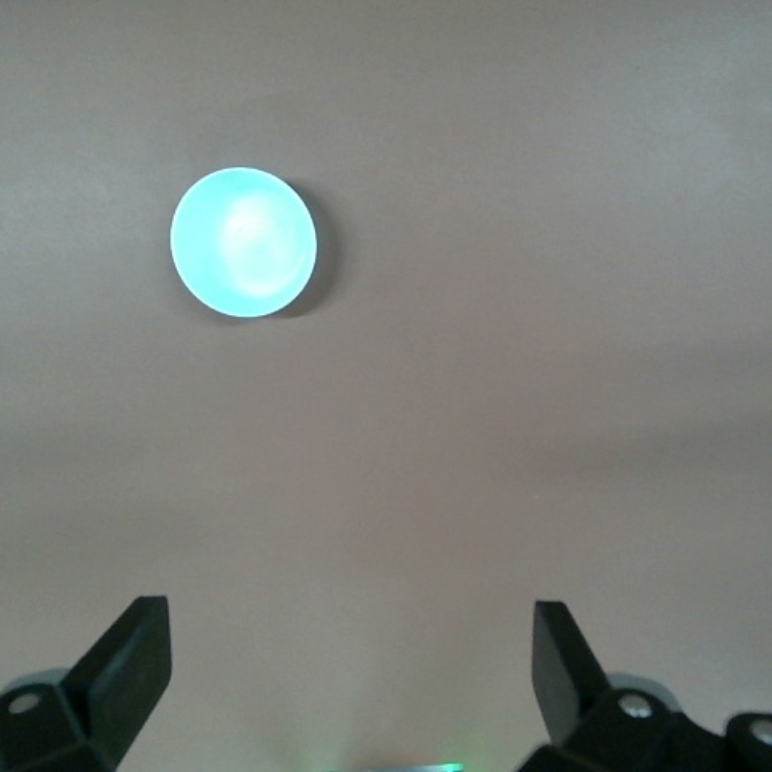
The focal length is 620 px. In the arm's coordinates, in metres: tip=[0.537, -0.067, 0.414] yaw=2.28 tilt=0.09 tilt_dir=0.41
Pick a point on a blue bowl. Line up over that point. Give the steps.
Blue bowl: pixel (245, 242)
Going straight down, the gripper lands at: (393, 363)
Error right in the image ≈ -0.128 m
Error up in the image ≈ 0.110 m
Image right, in the arm's axes = (cos(yaw), sin(yaw)) = (cos(2.28), sin(2.28)) = (-0.651, 0.759)
Image up, in the arm's axes = (-sin(yaw), cos(yaw)) = (-0.759, -0.651)
Move = error right × image right + error up × image up = -0.128 × (-0.651, 0.759) + 0.110 × (-0.759, -0.651) = (0.000, -0.169) m
Target = tip + move = (0.537, -0.067) + (0.000, -0.169) = (0.537, -0.236) m
Distance to move = √(0.000² + (-0.169)²) = 0.169 m
Lined up before the move (within 0.02 m)? 0.169 ≥ 0.02, so no
